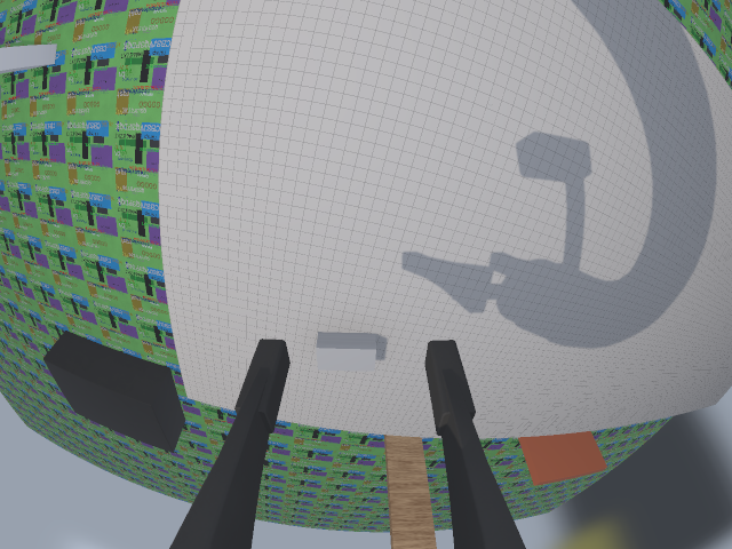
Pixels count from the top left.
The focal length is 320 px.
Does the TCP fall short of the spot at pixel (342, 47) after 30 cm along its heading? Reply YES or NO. NO.
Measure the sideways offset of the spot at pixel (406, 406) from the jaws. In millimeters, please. Right: 52 mm.
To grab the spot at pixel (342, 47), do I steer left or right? Left.
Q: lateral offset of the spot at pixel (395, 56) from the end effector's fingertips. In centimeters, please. Right: 2.2 cm.
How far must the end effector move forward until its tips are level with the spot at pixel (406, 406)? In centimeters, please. 14.1 cm.
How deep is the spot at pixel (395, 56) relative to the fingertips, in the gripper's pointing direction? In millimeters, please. 133 mm.
